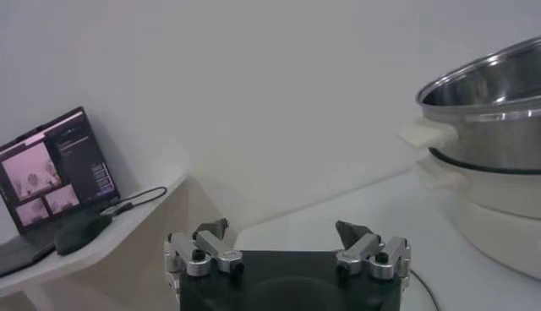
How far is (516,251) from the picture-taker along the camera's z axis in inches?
12.18

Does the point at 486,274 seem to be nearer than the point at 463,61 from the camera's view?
Yes

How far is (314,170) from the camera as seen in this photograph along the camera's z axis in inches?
26.87

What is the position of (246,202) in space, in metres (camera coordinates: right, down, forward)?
(-0.067, 0.119, 0.727)

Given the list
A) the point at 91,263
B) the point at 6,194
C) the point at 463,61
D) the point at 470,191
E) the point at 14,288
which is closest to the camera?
the point at 470,191

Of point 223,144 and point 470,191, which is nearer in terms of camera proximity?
point 470,191

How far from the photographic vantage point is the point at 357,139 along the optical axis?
65.1cm

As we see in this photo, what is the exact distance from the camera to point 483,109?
0.267 m

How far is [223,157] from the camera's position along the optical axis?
0.701 metres

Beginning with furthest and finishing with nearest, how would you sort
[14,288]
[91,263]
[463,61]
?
[463,61] → [14,288] → [91,263]

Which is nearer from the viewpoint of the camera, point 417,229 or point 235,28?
point 417,229

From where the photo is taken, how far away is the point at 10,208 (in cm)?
78.9

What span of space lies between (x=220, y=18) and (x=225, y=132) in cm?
25.7

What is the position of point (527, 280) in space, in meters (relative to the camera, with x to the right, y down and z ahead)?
(0.297, 0.143, 0.320)

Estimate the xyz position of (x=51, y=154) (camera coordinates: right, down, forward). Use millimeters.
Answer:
(-591, -7, 736)

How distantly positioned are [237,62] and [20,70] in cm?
56.9

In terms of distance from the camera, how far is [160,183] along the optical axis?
2.387 ft

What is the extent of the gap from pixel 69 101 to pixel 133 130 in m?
0.184

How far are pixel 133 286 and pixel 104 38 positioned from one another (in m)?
0.705

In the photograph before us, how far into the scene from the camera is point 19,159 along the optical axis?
757 mm

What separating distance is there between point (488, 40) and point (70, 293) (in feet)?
4.330

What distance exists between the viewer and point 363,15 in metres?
0.581

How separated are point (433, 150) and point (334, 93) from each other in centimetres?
29.6
